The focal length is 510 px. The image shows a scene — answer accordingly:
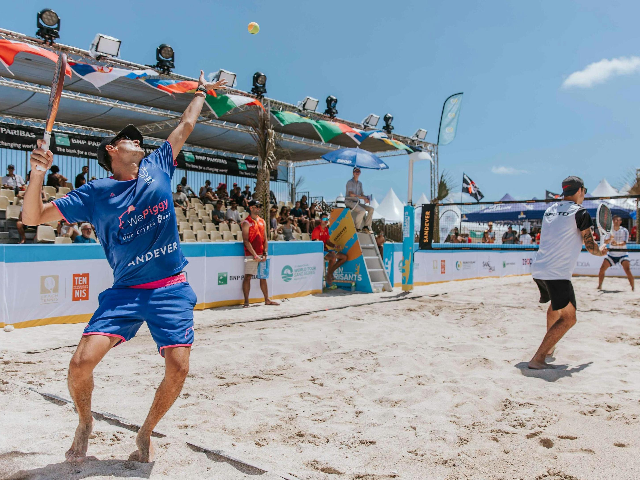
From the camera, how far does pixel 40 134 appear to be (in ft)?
45.4

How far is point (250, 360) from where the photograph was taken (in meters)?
4.44

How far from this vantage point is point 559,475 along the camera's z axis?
7.72ft

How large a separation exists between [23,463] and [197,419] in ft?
3.06

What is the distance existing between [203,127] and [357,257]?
848cm

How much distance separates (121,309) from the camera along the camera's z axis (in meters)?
2.36

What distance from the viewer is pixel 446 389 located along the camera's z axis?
11.9 feet

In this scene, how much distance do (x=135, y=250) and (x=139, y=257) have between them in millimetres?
36

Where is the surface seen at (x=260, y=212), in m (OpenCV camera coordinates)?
(-1.02, -0.48, 8.81)

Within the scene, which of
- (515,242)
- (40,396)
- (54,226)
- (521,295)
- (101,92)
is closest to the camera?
(40,396)

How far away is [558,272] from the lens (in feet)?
14.2

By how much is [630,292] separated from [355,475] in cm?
937

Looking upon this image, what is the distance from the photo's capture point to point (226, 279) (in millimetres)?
8131

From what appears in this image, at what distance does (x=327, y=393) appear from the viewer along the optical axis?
3599 mm

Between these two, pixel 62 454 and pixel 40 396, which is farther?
pixel 40 396

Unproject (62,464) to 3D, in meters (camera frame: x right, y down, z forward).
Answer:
(-1.20, 1.04, 2.37)

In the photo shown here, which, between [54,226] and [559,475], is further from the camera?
[54,226]

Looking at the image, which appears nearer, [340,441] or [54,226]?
[340,441]

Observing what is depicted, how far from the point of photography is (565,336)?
18.0ft

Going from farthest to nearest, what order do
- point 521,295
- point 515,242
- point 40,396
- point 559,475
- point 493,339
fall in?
point 515,242 > point 521,295 > point 493,339 > point 40,396 > point 559,475

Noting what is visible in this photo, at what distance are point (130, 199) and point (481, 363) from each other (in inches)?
127

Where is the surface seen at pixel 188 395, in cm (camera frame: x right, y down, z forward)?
(-91, 107, 353)

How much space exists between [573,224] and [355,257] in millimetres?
6022
